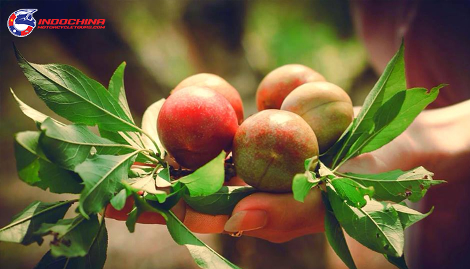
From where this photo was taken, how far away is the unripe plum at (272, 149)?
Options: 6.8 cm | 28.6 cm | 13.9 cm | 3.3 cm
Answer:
28.6 cm
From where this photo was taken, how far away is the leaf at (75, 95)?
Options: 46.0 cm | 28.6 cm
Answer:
28.6 cm
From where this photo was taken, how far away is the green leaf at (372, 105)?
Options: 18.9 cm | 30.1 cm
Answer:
30.1 cm
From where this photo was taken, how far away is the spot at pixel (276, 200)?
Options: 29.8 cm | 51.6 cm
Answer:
29.8 cm
